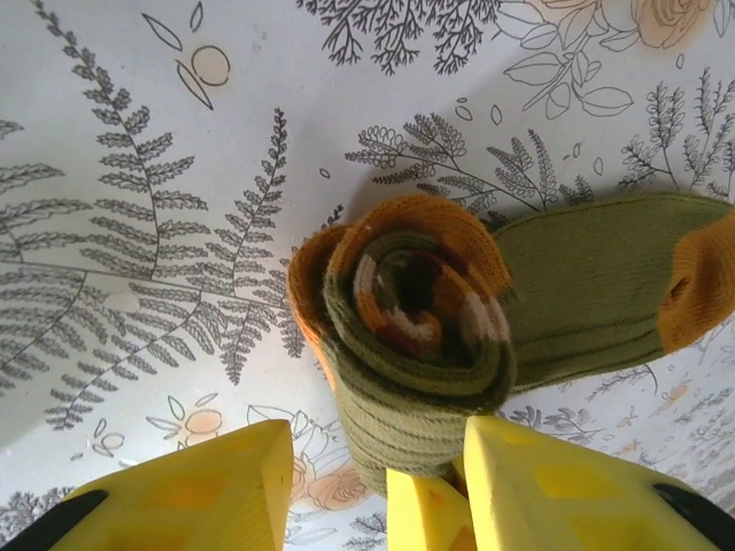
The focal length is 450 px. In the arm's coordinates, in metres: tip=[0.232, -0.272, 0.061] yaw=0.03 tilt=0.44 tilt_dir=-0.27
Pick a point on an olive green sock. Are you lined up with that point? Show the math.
Olive green sock: at (414, 310)
Going straight down, the gripper lands at: (364, 411)
Gap right in the image ≈ 0.019 m
Gap up in the image ≈ 0.012 m
Image right, in the arm's axes = (cos(yaw), sin(yaw)) = (cos(0.03), sin(0.03)) = (1.000, 0.030)
Image up, in the arm's axes = (-sin(yaw), cos(yaw)) = (-0.030, 1.000)
Move = gap right × image right + gap up × image up = 0.019 × (1.000, 0.030) + 0.012 × (-0.030, 1.000) = (0.019, 0.013) m
New position = tip + move = (0.232, -0.272) + (0.019, 0.013) = (0.251, -0.259) m
Distance to move = √(0.019² + 0.013²) = 0.023 m
Lined up (within 0.02 m)? 0.023 ≥ 0.02, so no
